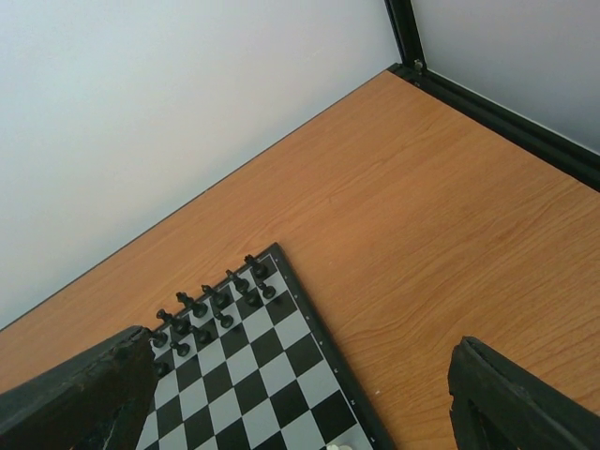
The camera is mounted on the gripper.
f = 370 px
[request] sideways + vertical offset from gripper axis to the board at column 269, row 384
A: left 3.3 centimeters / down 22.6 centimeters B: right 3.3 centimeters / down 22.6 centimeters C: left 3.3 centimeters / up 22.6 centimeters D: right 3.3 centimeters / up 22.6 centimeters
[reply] A
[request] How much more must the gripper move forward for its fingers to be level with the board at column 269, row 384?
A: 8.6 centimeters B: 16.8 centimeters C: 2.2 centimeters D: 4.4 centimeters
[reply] B
